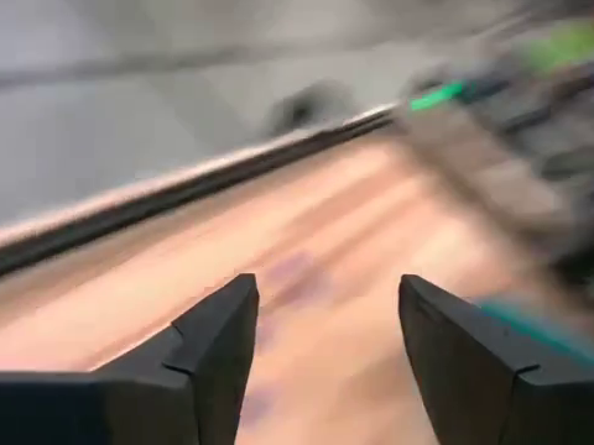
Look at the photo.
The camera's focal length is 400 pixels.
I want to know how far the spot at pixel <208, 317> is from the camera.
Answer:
Approximately 7.7 cm
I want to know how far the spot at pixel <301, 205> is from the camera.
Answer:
Approximately 49.7 cm
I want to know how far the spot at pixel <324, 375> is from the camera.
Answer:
Approximately 36.5 cm
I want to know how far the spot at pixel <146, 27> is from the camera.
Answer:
Approximately 228.6 cm
